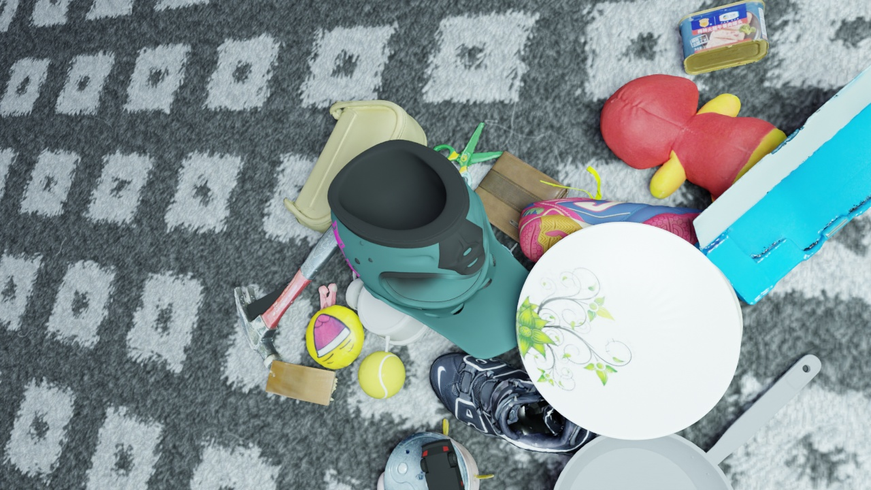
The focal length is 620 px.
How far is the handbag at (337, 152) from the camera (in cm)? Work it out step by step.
Edge pixels: (284, 205), (401, 107)
Actual size across the line of sight ≈ 23.8 cm
Size in pixels = sqrt((401 - 284)^2 + (205 - 107)^2) = 153 px
Depth = focal length * actual size / size in pixels = 620 * 23.8 / 153 = 96.4 cm
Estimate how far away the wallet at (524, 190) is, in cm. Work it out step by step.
Edge pixels: (503, 152), (563, 196)
Actual size across the line of sight ≈ 10.4 cm
Size in pixels = sqrt((563 - 503)^2 + (196 - 152)^2) = 74 px
Depth = focal length * actual size / size in pixels = 620 * 10.4 / 74 = 87.1 cm
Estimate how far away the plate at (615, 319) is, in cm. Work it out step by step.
Edge pixels: (516, 331), (742, 331)
Actual size across the line of sight ≈ 24.3 cm
Size in pixels = 742 - 516 = 226 px
Depth = focal length * actual size / size in pixels = 620 * 24.3 / 226 = 66.7 cm
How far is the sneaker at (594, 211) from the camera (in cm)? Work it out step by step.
Edge pixels: (518, 232), (699, 210)
Actual size across the line of sight ≈ 22.1 cm
Size in pixels = sqrt((699 - 518)^2 + (232 - 210)^2) = 182 px
Depth = focal length * actual size / size in pixels = 620 * 22.1 / 182 = 75.3 cm
